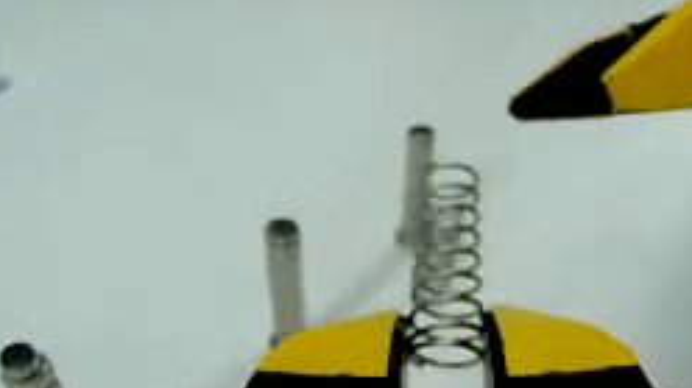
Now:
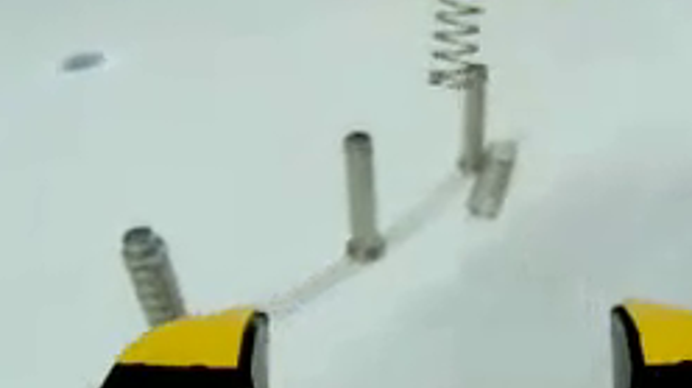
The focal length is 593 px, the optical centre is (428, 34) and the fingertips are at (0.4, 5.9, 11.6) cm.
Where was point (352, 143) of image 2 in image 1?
[276, 232]
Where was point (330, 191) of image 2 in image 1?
[250, 275]
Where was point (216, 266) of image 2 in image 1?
[115, 362]
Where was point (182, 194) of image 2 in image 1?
[84, 262]
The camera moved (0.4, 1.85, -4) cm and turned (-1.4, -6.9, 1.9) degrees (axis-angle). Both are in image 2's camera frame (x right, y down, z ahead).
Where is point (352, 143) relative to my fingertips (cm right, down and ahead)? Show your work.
In image 1: (276, 232)
Lens distortion: too large to triangulate
Estimated depth ≈ 22.4 cm
Right of the camera = (x − centre x) × depth / focal length = (352 − 428) × 22.4 / 593 = -2.9 cm
Down from the camera = (y − centre y) × depth / focal length = (143 − 34) × 22.4 / 593 = 4.1 cm
From the fingertips = (right, down, depth) − fingertips = (-2.9, 4.1, 22.4) − (0.4, 5.9, 11.6) = (-3.3, -1.8, 10.8) cm
Is that point where the fingertips would close? no
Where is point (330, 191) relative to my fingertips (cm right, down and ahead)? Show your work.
In image 1: (250, 275)
Lens distortion: too large to triangulate
Estimated depth ≈ 29.0 cm
Right of the camera ≈ -5.0 cm
Down from the camera ≈ 7.9 cm
From the fingertips = (right, down, depth) − fingertips = (-5.0, 7.9, 29.0) − (0.4, 5.9, 11.6) = (-5.4, 2.0, 17.4) cm
Is that point where the fingertips would close? no
